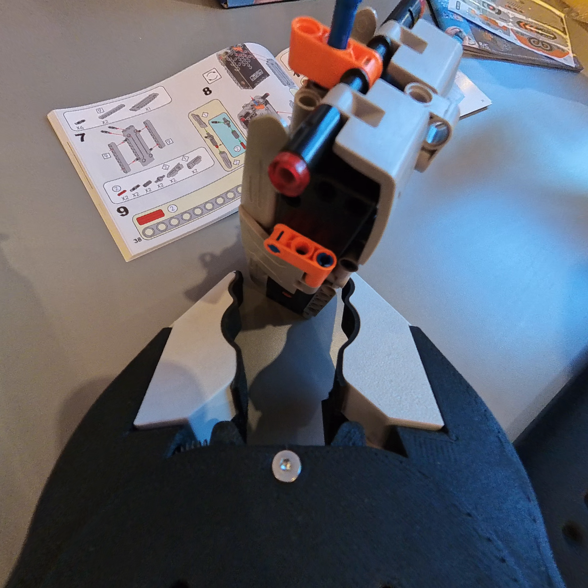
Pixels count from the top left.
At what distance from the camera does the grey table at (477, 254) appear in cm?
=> 19.0 centimetres
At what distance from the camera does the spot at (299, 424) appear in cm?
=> 13.4 centimetres
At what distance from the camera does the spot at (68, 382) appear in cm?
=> 12.4 centimetres
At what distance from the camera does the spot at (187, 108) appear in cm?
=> 18.3 centimetres
